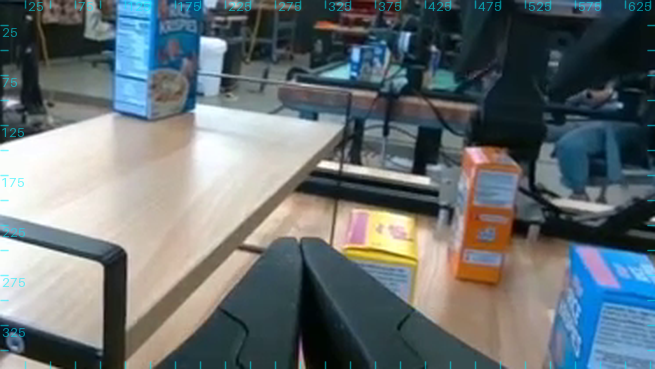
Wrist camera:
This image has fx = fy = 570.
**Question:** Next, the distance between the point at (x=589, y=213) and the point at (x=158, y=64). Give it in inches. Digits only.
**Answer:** 22.8

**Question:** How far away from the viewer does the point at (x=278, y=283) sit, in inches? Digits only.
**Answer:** 3.3

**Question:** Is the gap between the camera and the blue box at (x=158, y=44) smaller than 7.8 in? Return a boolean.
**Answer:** false

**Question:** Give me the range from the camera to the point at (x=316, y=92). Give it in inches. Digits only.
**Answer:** 73.6

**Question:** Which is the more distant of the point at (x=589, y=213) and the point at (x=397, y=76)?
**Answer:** point at (x=397, y=76)

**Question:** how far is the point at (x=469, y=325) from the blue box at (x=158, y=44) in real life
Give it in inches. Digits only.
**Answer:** 14.1

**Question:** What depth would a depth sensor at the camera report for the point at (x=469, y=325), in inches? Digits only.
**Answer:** 20.2

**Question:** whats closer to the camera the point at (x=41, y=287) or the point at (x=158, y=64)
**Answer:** point at (x=41, y=287)

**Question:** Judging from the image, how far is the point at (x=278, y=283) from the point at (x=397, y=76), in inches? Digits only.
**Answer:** 74.1

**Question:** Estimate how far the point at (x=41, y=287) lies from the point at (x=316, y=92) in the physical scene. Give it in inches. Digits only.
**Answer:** 67.2

